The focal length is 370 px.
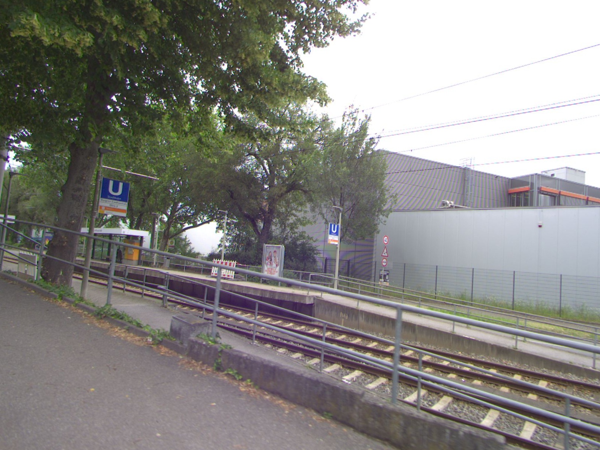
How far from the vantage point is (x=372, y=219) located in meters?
28.4

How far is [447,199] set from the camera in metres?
36.3

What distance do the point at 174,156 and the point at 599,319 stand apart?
1426 inches

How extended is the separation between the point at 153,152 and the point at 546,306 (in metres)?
36.1

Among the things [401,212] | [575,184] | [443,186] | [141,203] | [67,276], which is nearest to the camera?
[67,276]

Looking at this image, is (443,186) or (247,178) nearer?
(247,178)

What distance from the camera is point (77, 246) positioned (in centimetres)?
669

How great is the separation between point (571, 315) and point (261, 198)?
21986 millimetres

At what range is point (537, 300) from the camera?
958 inches

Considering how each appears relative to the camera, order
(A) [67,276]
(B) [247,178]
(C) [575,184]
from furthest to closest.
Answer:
1. (C) [575,184]
2. (B) [247,178]
3. (A) [67,276]

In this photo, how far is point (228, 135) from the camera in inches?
316

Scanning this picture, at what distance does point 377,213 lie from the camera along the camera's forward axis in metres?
25.4

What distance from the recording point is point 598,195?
3999cm

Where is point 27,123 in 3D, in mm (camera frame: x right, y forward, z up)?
(-5566, 7943, 1981)

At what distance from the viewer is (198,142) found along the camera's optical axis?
9.59 m

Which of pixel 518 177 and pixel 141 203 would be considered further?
pixel 141 203

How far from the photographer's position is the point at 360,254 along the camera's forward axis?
35105mm

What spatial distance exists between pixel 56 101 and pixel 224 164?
68.1 ft

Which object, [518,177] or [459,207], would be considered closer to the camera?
[459,207]

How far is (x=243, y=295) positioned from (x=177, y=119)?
13.8 meters

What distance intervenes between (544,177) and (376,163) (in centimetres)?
2342

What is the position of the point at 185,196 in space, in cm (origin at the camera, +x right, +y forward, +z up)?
(-1088, 3607, 261)

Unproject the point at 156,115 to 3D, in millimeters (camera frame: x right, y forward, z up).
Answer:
(-2670, 7141, 1969)
